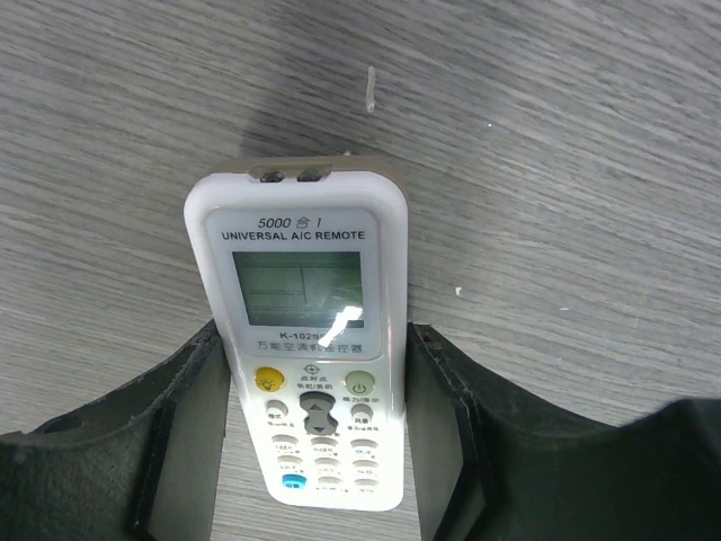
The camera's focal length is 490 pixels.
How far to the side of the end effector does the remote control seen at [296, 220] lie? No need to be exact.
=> 5 mm to the left.
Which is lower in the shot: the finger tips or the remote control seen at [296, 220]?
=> The finger tips.
